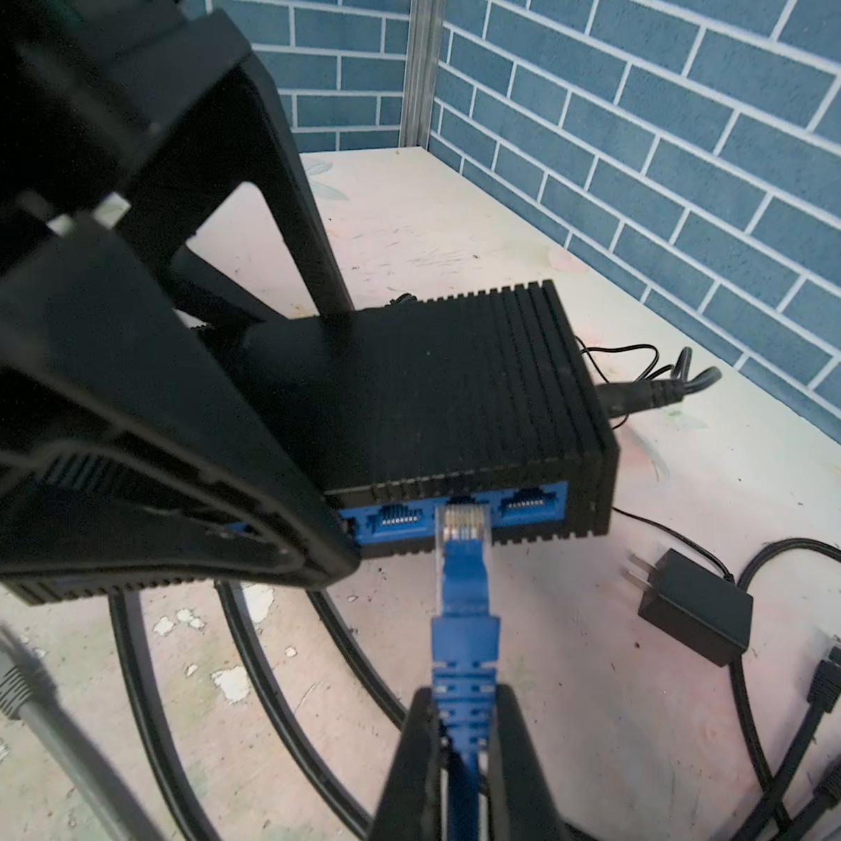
With respect to the switch, the black charger is positioned to the right in the frame.
With respect to the plug, the black charger is positioned to the right in the frame.
the black charger is the destination; in depth from the camera, the plug goes farther
Against the switch, in depth from the camera, the black charger is farther.
Vertical direction of the plug from the switch in the frame: down
